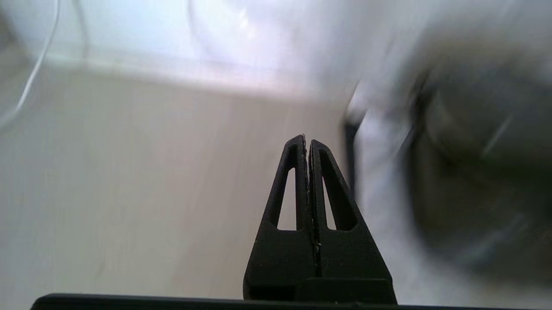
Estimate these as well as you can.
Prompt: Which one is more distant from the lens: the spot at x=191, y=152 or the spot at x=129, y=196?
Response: The spot at x=191, y=152.

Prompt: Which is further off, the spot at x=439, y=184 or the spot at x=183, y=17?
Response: The spot at x=183, y=17.

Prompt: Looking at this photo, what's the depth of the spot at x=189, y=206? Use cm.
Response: About 46.8 cm.

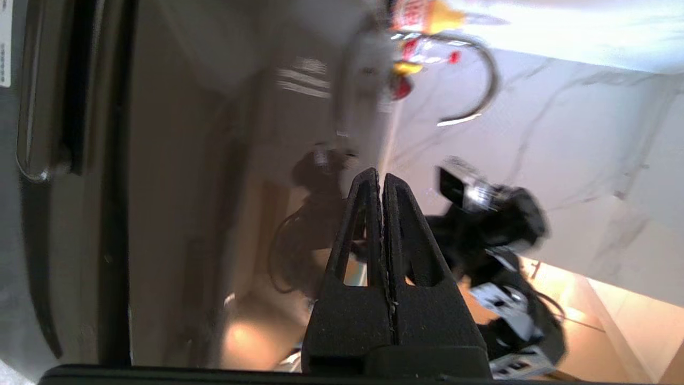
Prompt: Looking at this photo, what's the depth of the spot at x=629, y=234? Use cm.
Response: About 72.4 cm.

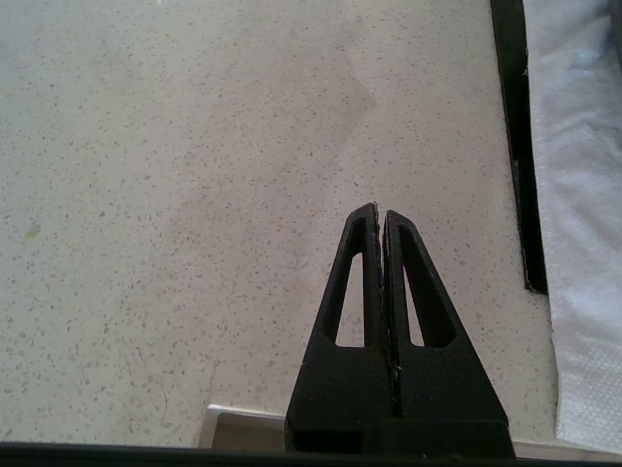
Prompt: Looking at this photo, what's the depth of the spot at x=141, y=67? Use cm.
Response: About 40.7 cm.

